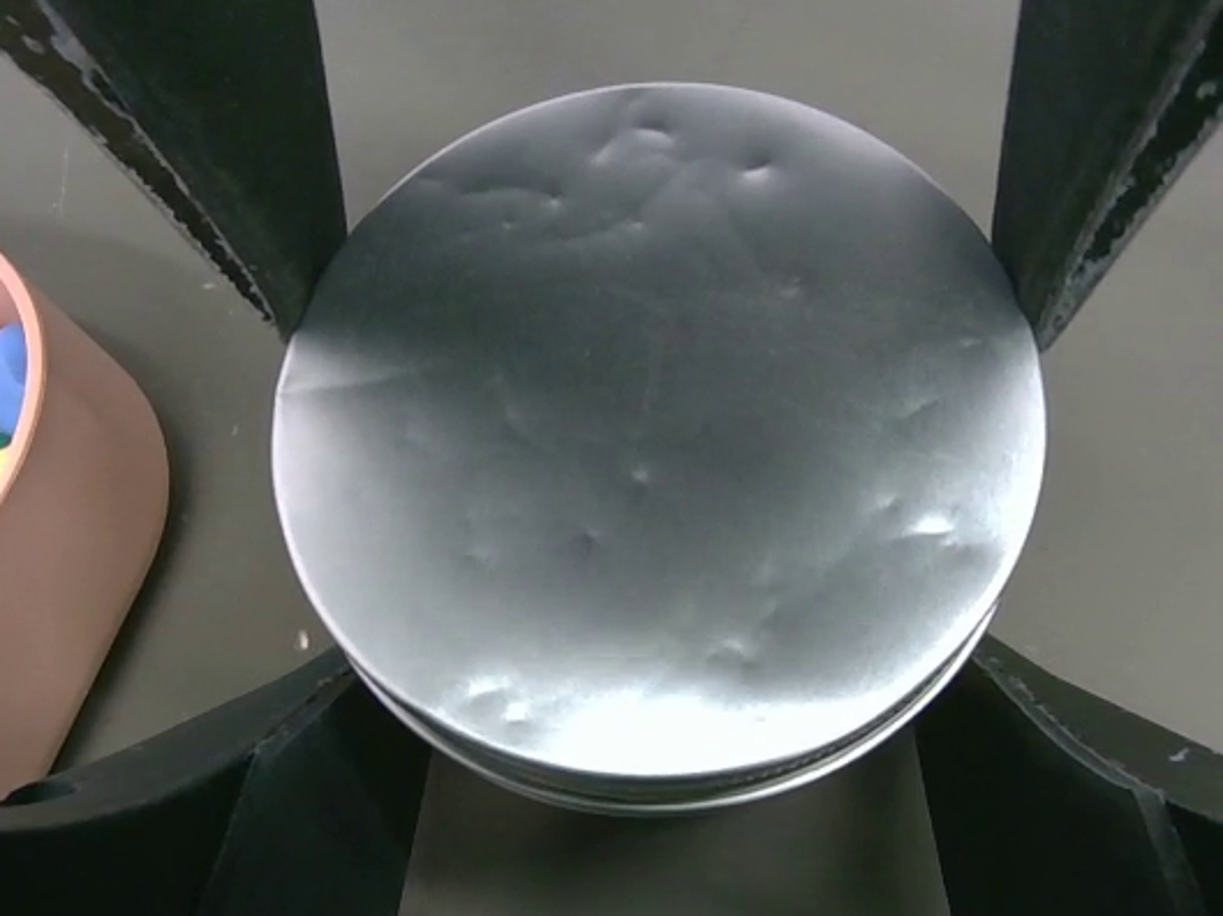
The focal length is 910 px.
Before I do anything, I need to know how wide the round silver lid is.
approx. 7.8 cm
how far away is the oval pink tray from the camera in this shot
approx. 12.7 cm
I want to know how far the round silver lid is from the camera.
approx. 9.3 cm
